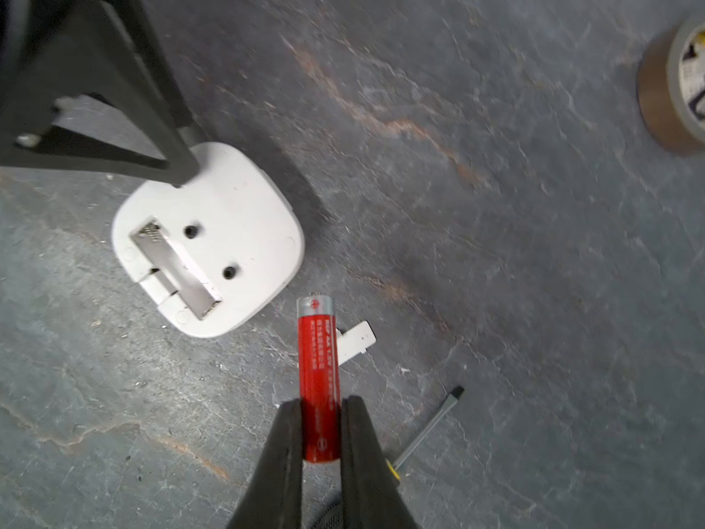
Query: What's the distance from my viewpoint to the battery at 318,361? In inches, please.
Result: 3.6 in
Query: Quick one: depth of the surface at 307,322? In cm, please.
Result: 9.5 cm
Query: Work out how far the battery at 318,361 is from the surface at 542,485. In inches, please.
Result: 10.6 in
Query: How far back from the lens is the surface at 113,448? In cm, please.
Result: 18.0 cm
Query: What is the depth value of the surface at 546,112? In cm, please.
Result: 24.9 cm
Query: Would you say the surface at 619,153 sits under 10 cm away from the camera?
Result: no
